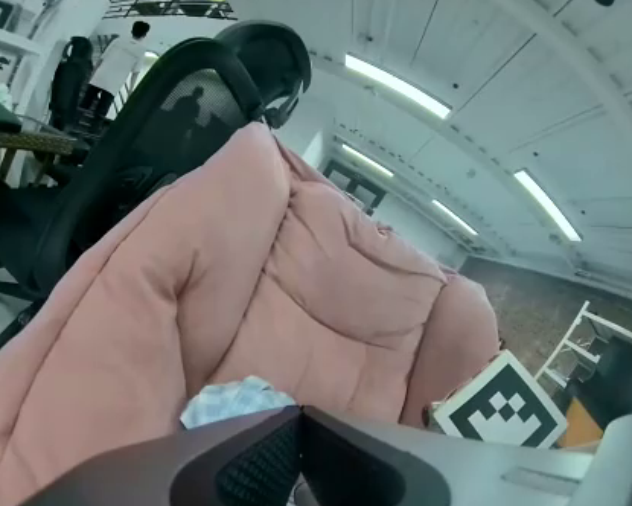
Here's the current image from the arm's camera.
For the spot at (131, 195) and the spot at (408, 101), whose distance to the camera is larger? the spot at (408, 101)
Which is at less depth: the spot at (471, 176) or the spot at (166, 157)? the spot at (166, 157)
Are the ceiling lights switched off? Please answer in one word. No
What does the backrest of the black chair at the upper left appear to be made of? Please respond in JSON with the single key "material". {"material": "mesh"}
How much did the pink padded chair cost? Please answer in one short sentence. The price of the pink padded chair cannot be determined from the photo.
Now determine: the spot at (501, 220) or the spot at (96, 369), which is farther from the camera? the spot at (501, 220)
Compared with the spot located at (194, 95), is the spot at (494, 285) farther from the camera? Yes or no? yes
